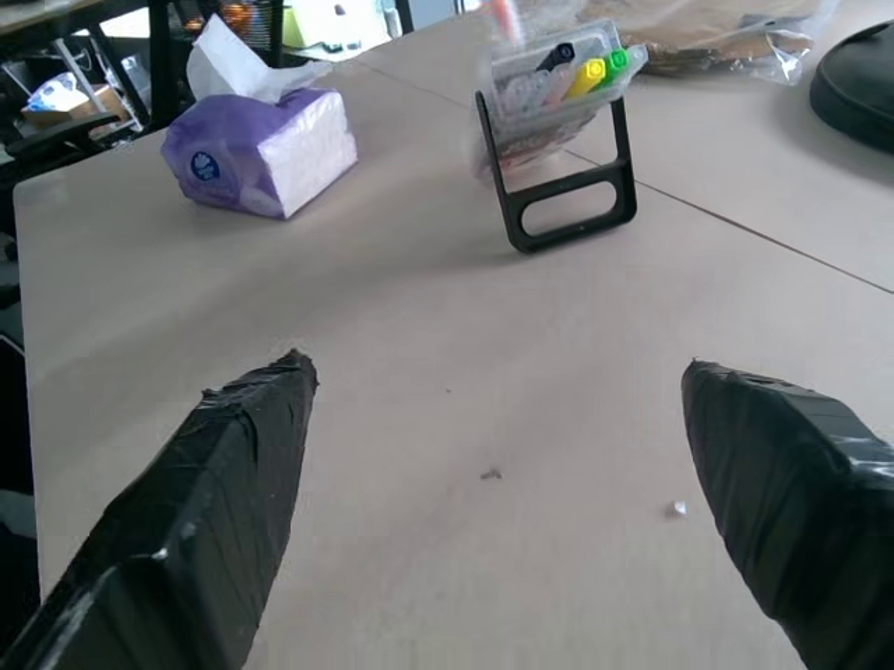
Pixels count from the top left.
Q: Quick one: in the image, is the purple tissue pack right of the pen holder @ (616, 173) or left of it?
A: Left.
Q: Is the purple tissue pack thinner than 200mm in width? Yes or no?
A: Yes.
